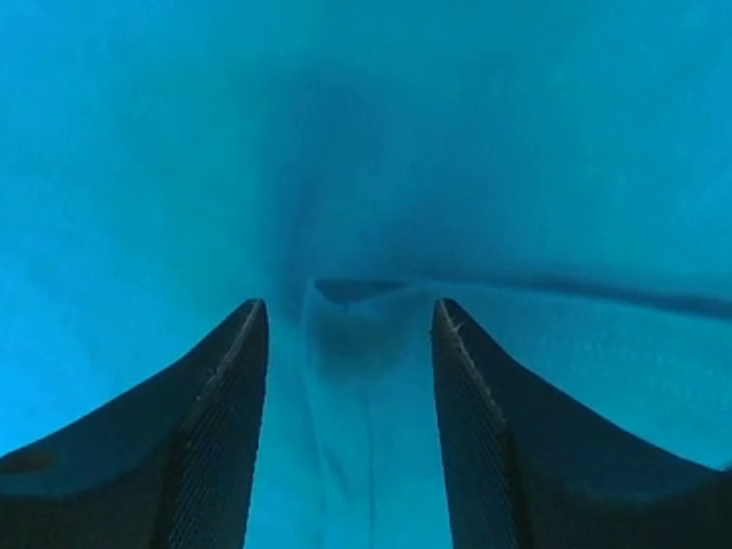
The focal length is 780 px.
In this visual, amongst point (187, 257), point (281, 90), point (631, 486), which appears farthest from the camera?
point (187, 257)

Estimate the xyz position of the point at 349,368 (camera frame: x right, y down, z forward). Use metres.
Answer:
(-0.004, 0.021, 0.177)

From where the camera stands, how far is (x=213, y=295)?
0.175 metres

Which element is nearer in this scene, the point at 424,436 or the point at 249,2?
the point at 249,2

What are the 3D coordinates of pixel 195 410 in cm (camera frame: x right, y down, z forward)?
(-2.0, 1.6, 9.3)

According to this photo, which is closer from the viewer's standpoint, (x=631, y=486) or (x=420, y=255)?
(x=631, y=486)

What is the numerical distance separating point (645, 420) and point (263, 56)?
111mm

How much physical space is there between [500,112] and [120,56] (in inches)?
3.01

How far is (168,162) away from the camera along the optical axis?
162 millimetres

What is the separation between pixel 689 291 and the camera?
156mm

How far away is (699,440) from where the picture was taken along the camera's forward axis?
6.71 inches

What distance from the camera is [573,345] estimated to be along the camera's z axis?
16.5cm

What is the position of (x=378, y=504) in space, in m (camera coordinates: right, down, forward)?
(0.003, 0.055, 0.193)

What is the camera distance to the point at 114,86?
157mm

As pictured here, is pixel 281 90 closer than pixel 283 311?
Yes

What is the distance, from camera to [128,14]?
150 millimetres

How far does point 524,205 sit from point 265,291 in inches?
2.31

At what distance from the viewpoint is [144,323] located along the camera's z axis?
0.181 meters

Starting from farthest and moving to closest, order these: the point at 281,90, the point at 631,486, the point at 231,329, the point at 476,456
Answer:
the point at 281,90 > the point at 231,329 > the point at 476,456 > the point at 631,486

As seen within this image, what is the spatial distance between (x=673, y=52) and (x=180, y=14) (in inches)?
3.63

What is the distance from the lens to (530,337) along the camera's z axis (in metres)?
0.166

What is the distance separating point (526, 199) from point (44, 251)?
0.354 ft
